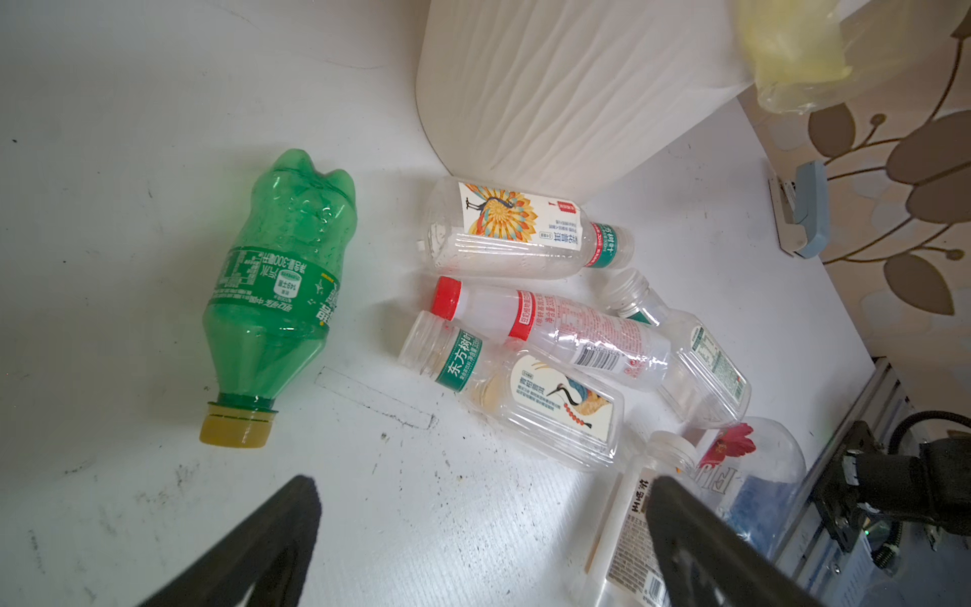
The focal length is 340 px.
If your eyes travel down the frame, which of the green bottle seen at [278, 285] or the yellow cap seen at [237, 428] is the final one they meet?
The yellow cap.
In top-left-origin pixel coordinates, would checking whether the y of the yellow cap seen at [237, 428] exceeds the y of the green bottle seen at [278, 285] return true?
Yes.
